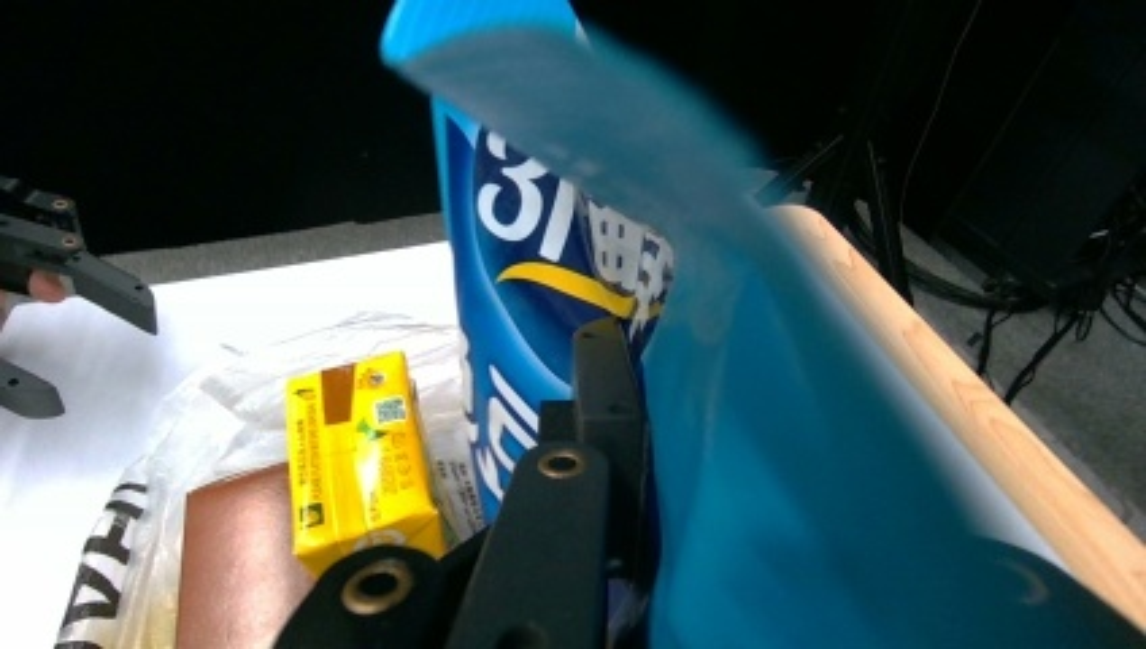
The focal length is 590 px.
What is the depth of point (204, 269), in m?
1.141
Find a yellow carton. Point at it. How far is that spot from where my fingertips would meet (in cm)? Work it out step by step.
Where the fingertips would meet: at (618, 359), depth: about 11.2 cm
Yellow carton: at (360, 479), depth: about 17.3 cm
Forward = object depth - fingertip depth = 17.3 - 11.2 = 6.1 cm
Right of the fingertips: about -7.1 cm
Down from the fingertips: about 3.9 cm
Straight-line distance = sqrt(forward^2 + right^2 + down^2) = sqrt(6.1^2 + (-7.1)^2 + 3.9^2) = 10.1 cm
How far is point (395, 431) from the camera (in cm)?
18.4
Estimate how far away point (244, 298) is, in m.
0.371
